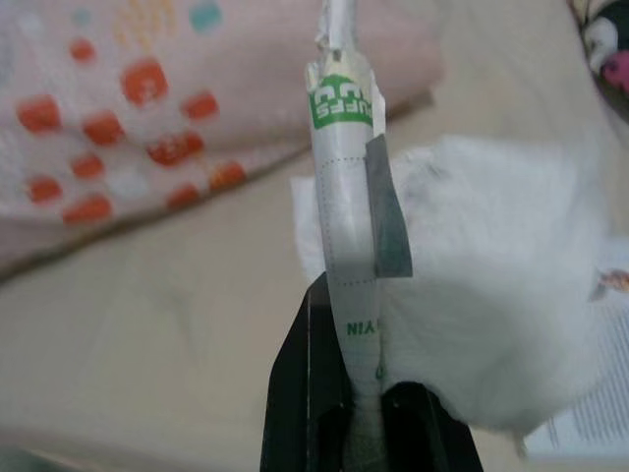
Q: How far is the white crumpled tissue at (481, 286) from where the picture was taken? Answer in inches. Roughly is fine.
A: 3
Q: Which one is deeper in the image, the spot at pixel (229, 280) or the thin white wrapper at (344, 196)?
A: spot at pixel (229, 280)
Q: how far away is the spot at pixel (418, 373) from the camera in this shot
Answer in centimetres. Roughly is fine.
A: 7
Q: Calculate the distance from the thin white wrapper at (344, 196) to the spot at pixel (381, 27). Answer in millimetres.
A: 310
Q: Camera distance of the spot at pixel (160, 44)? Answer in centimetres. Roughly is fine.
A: 30
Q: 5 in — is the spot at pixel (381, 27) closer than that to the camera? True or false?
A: false
